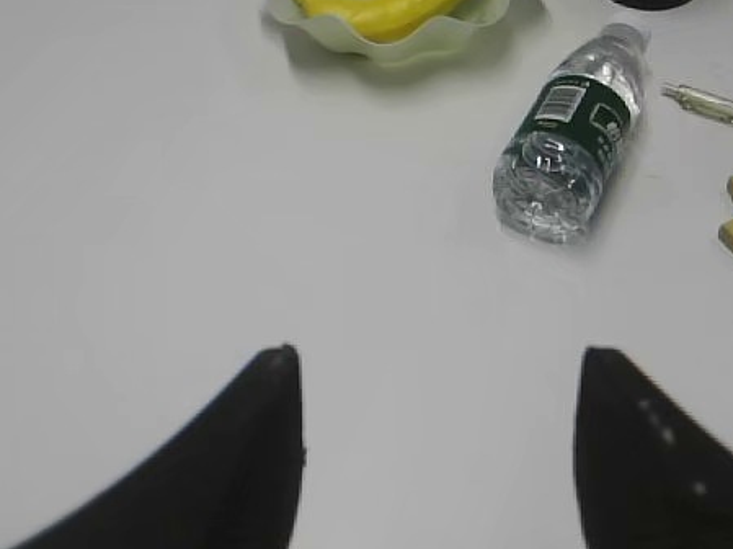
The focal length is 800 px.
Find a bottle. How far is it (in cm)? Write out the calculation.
Location: (557, 162)
Edge pixels: (533, 104), (624, 146)
Apparent size = √((624 − 533)² + (146 − 104)²) = 100 px
Real size ≈ 5.6 cm
Distance from the camera = focal length × real size ÷ apparent size = 800 × 5.6 ÷ 100 = 44.8 cm
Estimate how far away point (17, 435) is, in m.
0.39
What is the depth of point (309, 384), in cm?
39.6
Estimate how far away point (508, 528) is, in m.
0.34
